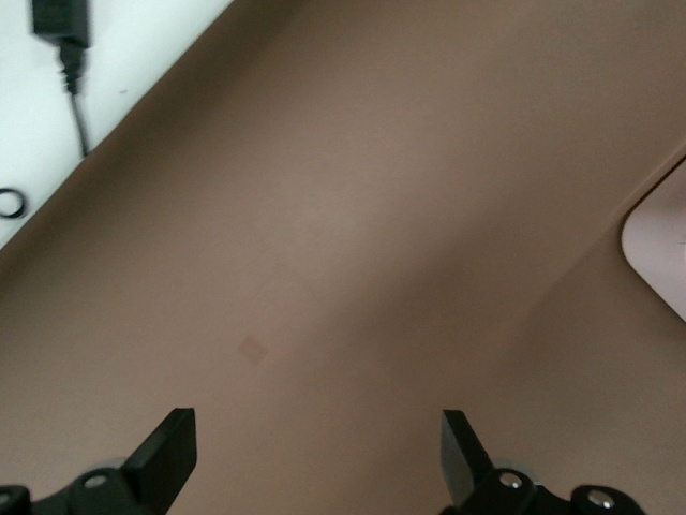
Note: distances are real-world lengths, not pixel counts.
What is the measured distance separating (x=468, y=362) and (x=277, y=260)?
23.7 cm

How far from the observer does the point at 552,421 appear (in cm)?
45.6

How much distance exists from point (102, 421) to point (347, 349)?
29.0 cm

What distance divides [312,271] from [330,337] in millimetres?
74

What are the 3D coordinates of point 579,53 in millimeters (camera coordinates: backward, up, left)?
(-424, 215, -240)

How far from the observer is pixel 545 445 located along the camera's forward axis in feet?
1.500

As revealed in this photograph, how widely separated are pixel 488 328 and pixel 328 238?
0.653ft

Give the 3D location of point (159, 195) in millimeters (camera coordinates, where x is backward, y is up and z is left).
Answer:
(-448, 72, 203)

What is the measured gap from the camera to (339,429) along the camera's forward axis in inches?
18.09

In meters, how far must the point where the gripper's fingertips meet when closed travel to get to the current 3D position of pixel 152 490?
0.064

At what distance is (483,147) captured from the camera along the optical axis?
1.440 feet

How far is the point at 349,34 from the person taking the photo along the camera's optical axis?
431 mm

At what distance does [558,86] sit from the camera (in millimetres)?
429

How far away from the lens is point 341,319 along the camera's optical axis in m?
0.454

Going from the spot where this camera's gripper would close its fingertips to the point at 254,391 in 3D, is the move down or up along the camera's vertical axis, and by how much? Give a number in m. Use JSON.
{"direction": "down", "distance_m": 0.080}

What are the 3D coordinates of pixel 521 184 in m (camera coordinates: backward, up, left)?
(-0.441, 0.083, -0.187)

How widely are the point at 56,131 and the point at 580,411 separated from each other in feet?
2.102

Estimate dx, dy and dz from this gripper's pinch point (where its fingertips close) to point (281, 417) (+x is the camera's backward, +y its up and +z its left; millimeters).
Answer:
(-296, -111, 62)

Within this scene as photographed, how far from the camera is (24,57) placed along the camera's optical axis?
418mm

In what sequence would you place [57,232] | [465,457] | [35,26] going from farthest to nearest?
[57,232] → [35,26] → [465,457]

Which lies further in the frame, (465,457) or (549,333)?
(549,333)

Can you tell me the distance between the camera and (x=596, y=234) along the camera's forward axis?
442 mm

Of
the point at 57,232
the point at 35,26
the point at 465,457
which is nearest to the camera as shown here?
the point at 465,457

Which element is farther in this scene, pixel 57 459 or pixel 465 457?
pixel 57 459

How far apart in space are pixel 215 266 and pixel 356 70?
0.845 feet

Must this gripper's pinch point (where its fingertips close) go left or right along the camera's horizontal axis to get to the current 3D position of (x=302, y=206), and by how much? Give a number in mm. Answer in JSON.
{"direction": "left", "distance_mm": 37}

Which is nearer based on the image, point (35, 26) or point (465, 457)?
point (465, 457)
